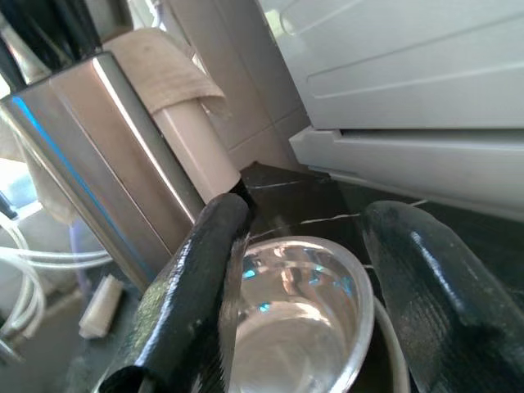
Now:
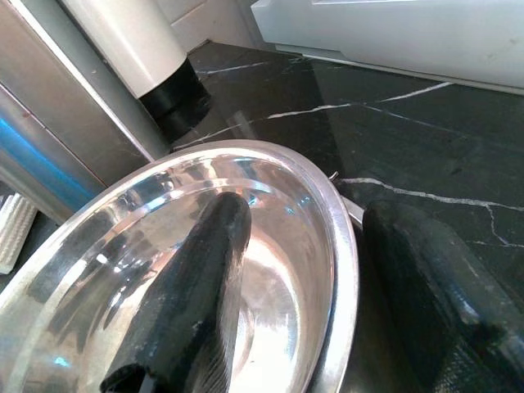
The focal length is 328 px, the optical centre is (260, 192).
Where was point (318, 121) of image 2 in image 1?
[337, 225]
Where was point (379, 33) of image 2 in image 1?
[380, 164]
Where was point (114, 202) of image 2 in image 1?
hidden
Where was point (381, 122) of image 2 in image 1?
hidden
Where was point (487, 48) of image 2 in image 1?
[450, 177]
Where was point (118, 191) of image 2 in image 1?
hidden
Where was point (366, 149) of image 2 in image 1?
hidden
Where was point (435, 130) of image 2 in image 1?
hidden
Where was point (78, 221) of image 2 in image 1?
hidden
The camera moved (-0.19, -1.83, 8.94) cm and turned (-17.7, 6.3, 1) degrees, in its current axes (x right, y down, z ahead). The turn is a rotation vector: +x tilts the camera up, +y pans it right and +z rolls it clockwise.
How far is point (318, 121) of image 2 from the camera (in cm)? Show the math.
Same point in image 1: (337, 225)
Lens distortion: small
Corrected for the turn = (337, 225) rotated by (17.7, -6.3, -1) degrees = (300, 122)
Disparity in x = 300 - 318 = -18 px
Pixels from centre = 300 - 260 = 40 px
Depth = (focal length * move right - pixels from centre * move ahead) / disparity = (328 * (-0.19) - 40 * 8.94) / (-18) = (-62.32 - 357.6) / (-18) = -419.92 / (-18) = 23.3 cm
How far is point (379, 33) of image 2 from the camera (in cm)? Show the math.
Same point in image 1: (380, 164)
Lens distortion: small
Corrected for the turn = (380, 164) rotated by (17.7, -6.3, -1) degrees = (346, 57)
Disparity in x = 346 - 379 = -33 px
Pixels from centre = 346 - 260 = 86 px
Depth = (focal length * move right - pixels from centre * move ahead) / disparity = (328 * (-0.19) - 86 * 8.94) / (-33) = (-62.32 - 768.84) / (-33) = -831.16 / (-33) = 25.2 cm
